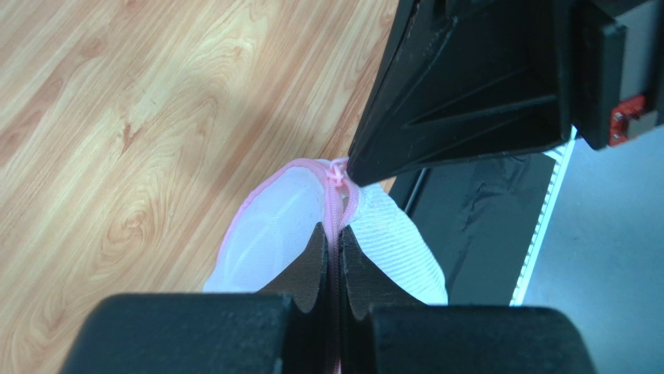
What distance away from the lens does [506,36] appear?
0.094m

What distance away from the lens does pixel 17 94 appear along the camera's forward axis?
241 mm

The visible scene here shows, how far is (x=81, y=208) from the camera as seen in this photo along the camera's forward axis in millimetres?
240

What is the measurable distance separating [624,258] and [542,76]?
0.345 metres

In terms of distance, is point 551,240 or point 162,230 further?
point 551,240

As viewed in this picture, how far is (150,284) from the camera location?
243 millimetres

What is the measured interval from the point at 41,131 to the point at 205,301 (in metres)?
0.294

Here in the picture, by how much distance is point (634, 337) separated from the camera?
324mm

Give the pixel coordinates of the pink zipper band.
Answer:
(341, 204)

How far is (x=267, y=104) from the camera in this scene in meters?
0.280

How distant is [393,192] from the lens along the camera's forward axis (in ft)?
0.973

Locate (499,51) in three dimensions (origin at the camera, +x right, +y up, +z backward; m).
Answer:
(0.048, 0.041, -0.097)

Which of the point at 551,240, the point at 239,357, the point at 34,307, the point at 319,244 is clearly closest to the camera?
the point at 239,357

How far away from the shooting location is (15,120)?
0.238 metres

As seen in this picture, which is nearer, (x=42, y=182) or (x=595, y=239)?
(x=42, y=182)

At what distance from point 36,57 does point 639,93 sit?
1.146 ft

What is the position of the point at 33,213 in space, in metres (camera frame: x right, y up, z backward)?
(-0.212, -0.016, -0.233)

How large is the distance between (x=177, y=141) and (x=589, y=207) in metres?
0.389
